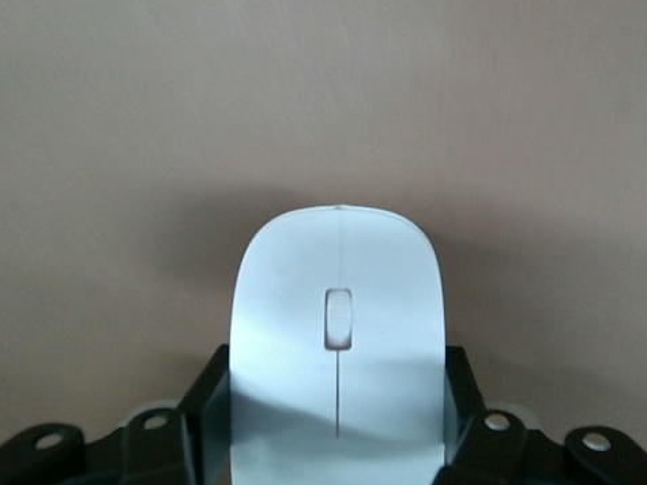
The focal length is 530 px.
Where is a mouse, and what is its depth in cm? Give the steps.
Position in the image: (337, 320)
Edges: (230, 349), (444, 349)
Size in the image = 444 − 230 = 214 px
Real size ≈ 5.7 cm
Depth = focal length × real size / size in the image = 530 × 5.7 / 214 = 14.1 cm
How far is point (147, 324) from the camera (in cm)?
17.7
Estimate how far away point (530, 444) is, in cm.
11.0
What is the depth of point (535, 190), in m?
0.179
